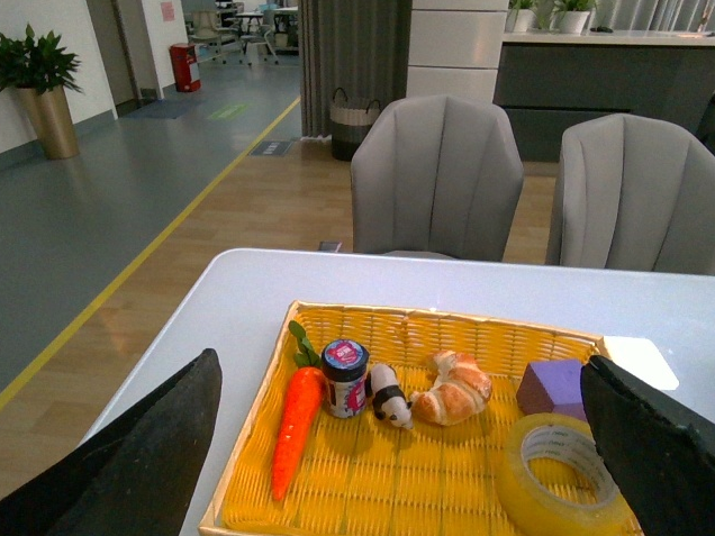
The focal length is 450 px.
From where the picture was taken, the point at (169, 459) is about 3.0 in away.
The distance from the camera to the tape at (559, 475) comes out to 17.2 in.
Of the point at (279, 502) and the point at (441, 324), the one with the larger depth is the point at (441, 324).
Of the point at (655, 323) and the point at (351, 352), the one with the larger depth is the point at (655, 323).
